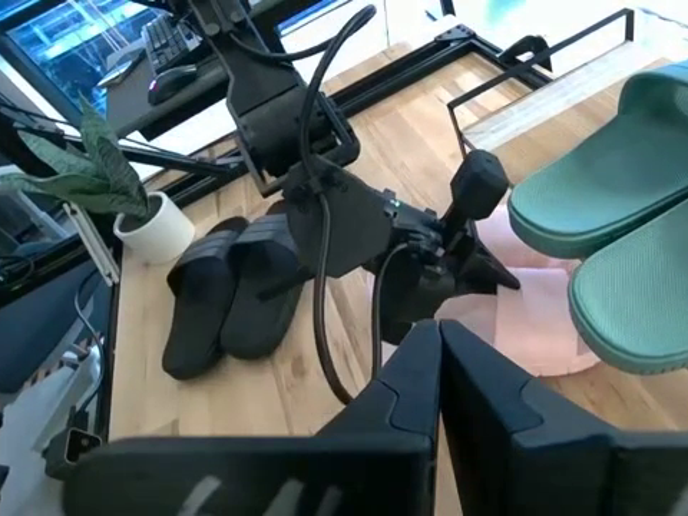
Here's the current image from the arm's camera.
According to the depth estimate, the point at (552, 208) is 304 mm from the camera.
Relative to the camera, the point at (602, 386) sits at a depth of 391 mm.
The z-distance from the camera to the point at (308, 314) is 587 mm.
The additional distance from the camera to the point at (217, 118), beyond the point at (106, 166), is 378 mm.
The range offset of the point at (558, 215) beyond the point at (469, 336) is 204 mm.
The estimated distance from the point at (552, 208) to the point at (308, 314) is 354 mm.
